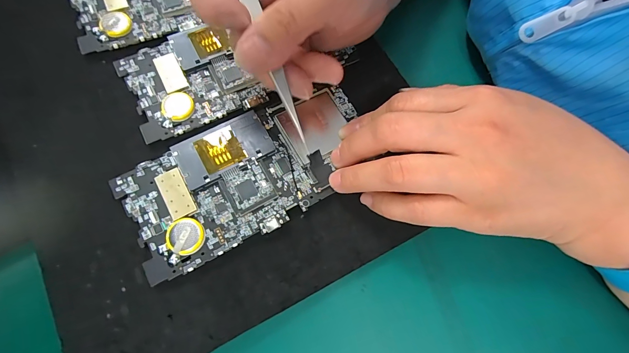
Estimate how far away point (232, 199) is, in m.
0.19
